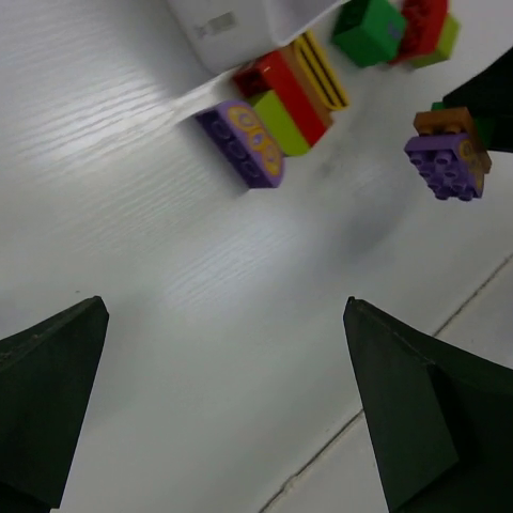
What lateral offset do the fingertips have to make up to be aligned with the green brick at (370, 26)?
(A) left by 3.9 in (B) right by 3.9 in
(B)
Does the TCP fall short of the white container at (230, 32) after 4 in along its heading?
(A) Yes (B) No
(A)
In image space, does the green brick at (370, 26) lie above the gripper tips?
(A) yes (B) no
(A)
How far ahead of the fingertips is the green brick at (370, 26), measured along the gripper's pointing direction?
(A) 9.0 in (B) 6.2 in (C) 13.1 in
(A)
